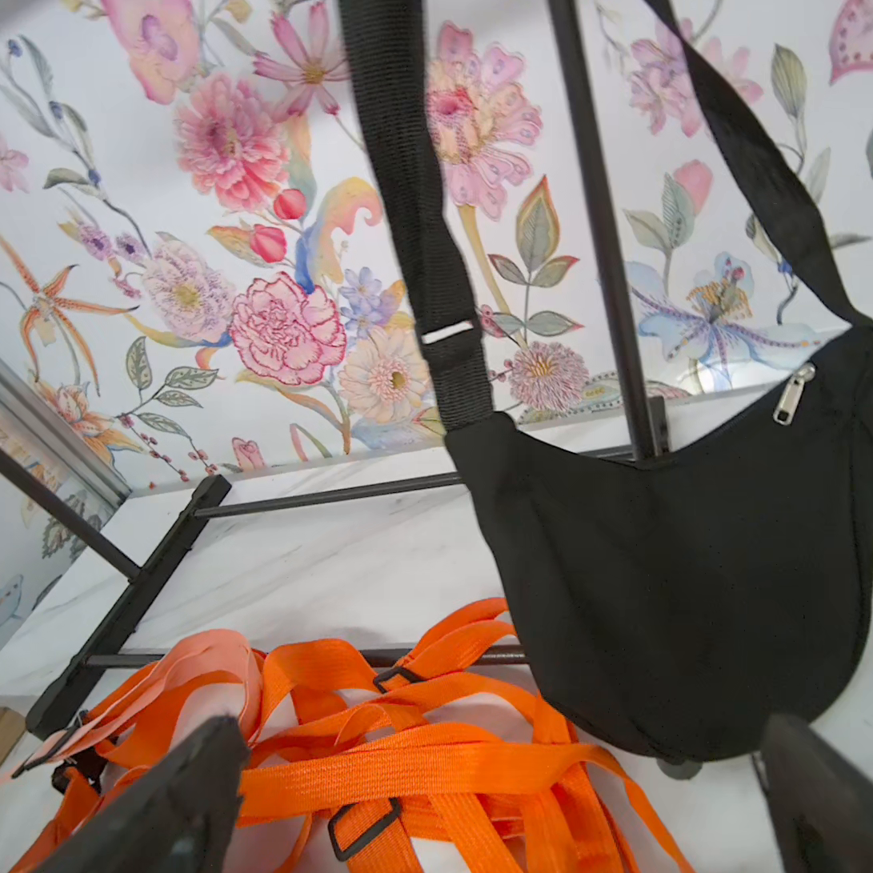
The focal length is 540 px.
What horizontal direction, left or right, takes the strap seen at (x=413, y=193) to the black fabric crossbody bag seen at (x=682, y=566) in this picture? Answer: right
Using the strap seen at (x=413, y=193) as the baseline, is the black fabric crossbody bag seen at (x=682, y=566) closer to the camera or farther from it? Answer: farther
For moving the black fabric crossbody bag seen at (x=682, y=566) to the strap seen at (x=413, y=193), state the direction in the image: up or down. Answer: up
